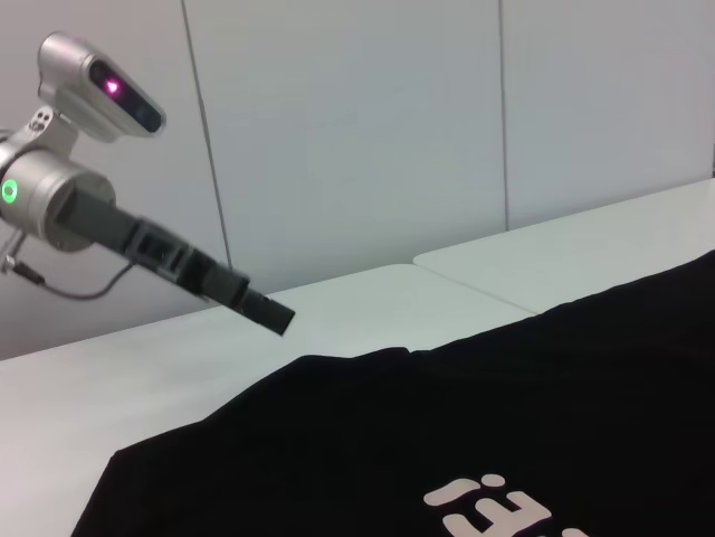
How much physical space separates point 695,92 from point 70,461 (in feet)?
3.25

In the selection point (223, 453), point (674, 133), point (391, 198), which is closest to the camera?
point (223, 453)

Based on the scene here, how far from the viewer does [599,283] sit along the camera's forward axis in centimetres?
71.0

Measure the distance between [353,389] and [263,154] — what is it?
1.266ft

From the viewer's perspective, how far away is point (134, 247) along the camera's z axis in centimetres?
45.6

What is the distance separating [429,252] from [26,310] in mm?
483

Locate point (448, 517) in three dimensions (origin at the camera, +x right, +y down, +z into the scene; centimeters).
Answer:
(4.7, 13.7, 37.6)

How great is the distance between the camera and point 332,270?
2.894ft

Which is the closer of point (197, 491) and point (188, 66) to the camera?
point (197, 491)

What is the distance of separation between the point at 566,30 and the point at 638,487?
0.71 metres

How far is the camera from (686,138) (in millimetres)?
1057

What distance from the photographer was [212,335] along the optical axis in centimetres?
68.8

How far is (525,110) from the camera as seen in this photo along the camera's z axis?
93.3cm

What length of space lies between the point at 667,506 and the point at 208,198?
59.3 cm

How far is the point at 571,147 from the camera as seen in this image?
0.98 meters

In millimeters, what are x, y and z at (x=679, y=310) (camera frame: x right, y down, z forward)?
(286, 37, 618)

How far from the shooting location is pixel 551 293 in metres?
0.70

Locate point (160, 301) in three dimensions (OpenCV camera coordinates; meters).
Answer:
(-0.241, 0.037, 0.804)

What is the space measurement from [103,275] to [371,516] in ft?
1.68

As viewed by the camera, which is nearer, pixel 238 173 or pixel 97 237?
pixel 97 237

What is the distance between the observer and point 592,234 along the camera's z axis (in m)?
0.89

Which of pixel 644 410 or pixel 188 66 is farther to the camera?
pixel 188 66

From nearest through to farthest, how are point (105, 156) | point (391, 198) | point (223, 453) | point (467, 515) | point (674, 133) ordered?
point (467, 515)
point (223, 453)
point (105, 156)
point (391, 198)
point (674, 133)
